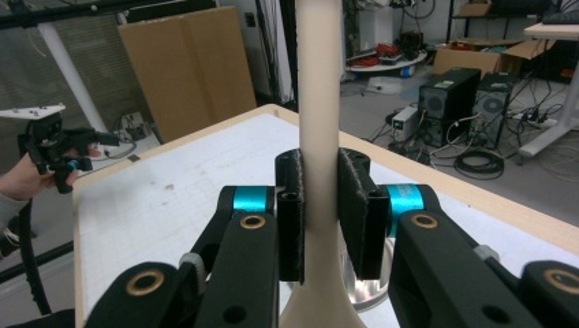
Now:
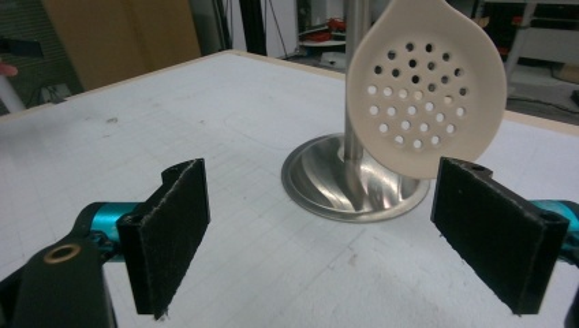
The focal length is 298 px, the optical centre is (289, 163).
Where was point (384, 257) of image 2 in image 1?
out of view
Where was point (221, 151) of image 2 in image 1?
hidden
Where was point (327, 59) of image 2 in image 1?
[374, 84]
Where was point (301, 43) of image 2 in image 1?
[348, 68]
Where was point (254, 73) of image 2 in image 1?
[284, 139]
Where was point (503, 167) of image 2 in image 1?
hidden
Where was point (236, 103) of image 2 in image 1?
[264, 175]
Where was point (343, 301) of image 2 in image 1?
out of view
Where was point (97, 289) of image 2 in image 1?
on the gripper
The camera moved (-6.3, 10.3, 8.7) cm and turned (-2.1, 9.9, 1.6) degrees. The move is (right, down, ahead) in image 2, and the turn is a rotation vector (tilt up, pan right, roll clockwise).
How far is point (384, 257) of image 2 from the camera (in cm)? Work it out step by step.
In image 1: out of view, so can't triangulate
Depth by eye ≈ 21.8 cm
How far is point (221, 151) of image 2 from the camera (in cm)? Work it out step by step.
In image 1: hidden, so can't triangulate
Depth by eye ≈ 36.0 cm
